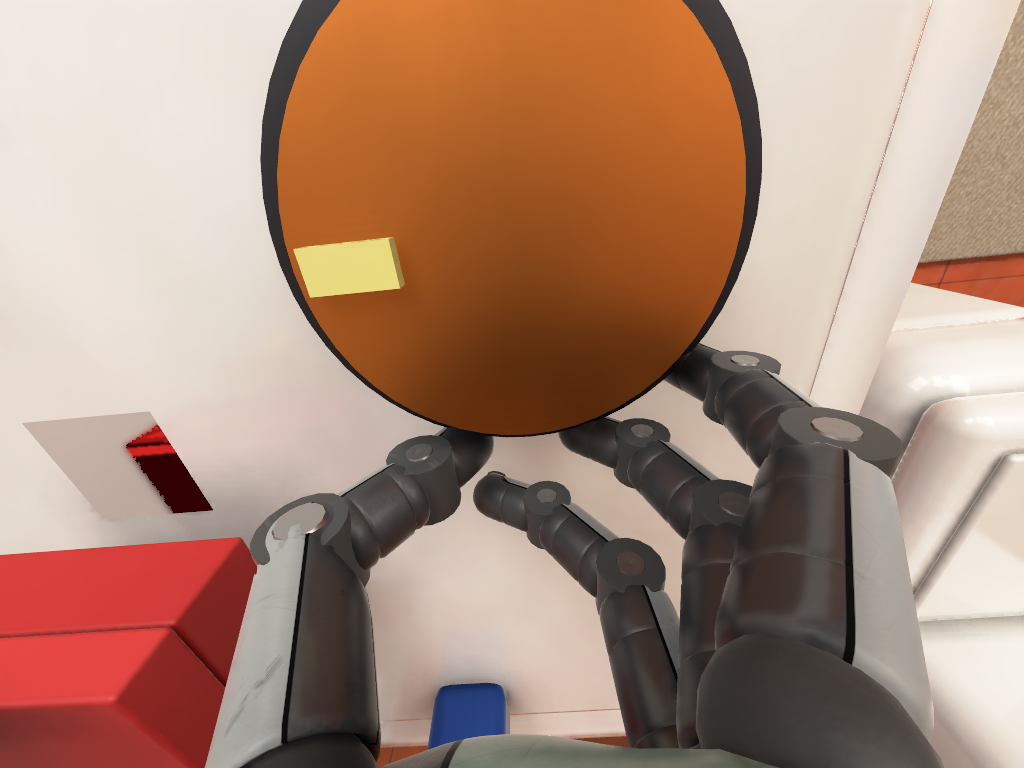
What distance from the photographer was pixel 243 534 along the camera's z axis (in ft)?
0.73

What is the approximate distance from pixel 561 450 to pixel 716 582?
12.7 centimetres

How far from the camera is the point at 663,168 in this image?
7.3 cm

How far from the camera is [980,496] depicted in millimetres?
535

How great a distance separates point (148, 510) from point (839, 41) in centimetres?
37.7

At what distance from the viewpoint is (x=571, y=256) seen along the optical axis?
3.18 inches

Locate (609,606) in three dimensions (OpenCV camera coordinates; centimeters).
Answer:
(2.4, 5.5, 9.0)

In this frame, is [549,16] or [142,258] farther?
[142,258]

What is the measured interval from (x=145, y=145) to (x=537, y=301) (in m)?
0.16

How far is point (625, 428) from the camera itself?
0.375 feet

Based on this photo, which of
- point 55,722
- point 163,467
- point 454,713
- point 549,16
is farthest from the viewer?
point 454,713

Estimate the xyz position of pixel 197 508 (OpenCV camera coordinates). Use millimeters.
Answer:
(-181, 72, 212)

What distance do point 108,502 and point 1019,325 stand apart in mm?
1168

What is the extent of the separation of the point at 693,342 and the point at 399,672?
0.34 metres

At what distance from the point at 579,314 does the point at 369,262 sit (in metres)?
0.05

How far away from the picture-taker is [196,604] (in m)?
0.14

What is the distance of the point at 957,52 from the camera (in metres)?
0.14

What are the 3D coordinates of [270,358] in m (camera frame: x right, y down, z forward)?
(-0.111, -0.012, 0.169)

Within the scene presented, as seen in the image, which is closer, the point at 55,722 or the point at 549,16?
the point at 549,16

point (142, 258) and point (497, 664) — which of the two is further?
point (497, 664)

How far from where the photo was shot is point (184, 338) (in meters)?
0.16

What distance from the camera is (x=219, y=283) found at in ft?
0.50

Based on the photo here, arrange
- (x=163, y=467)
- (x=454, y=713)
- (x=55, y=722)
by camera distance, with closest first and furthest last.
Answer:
1. (x=55, y=722)
2. (x=163, y=467)
3. (x=454, y=713)
